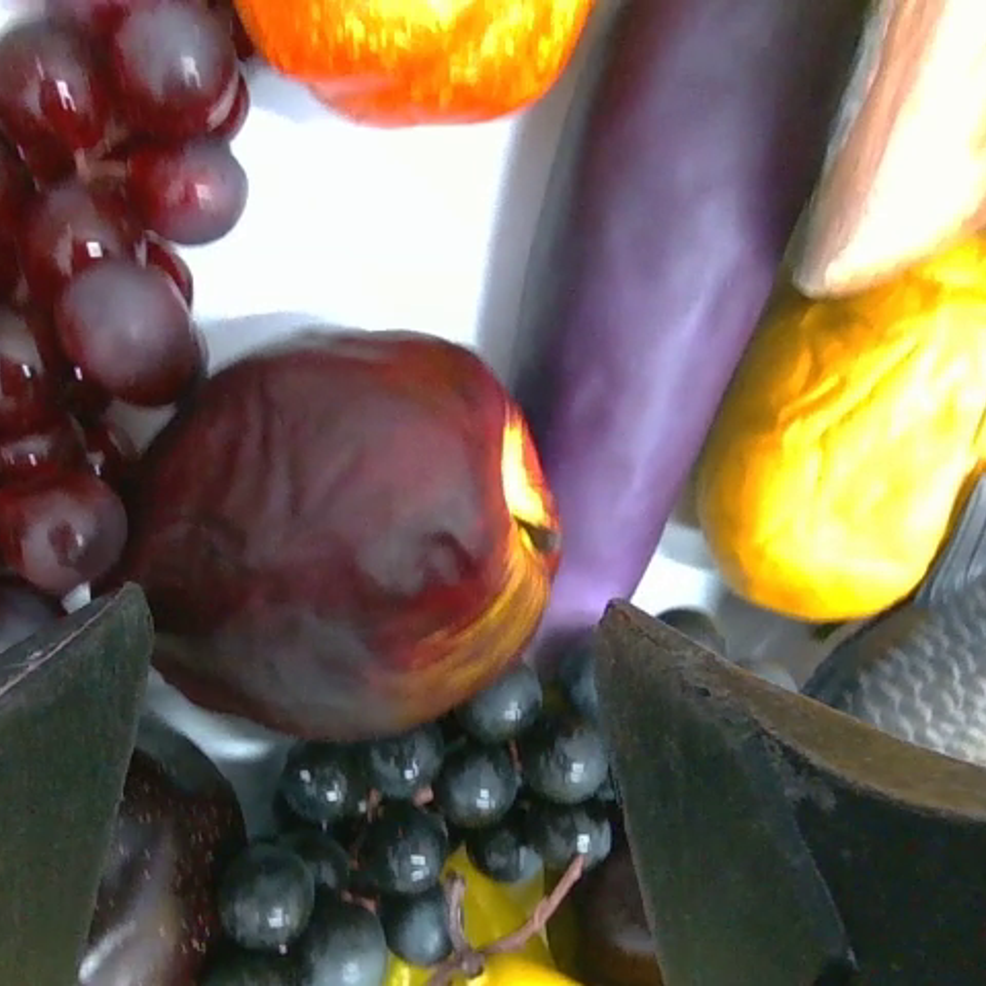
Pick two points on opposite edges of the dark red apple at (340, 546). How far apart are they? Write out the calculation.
Actual size ≈ 7.0 cm
Edges: (268, 348), (407, 728)
Size in the image = √((407 - 268)² + (728 - 348)²) = 405 px
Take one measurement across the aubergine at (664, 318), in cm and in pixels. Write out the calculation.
Actual size ≈ 4.5 cm
Edges: (531, 266), (743, 349)
Size in the image = √((743 - 531)² + (349 - 266)²) = 228 px
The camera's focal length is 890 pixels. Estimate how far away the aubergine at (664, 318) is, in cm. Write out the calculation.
Depth = focal length × actual size / size in the image = 890 × 4.5 / 228 = 17.6 cm
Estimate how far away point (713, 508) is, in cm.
19.7
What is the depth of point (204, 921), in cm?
16.6
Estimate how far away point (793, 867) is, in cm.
7.6
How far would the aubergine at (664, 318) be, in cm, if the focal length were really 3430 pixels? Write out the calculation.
Depth = focal length × actual size / size in the image = 3430 × 4.5 / 228 = 67.7 cm
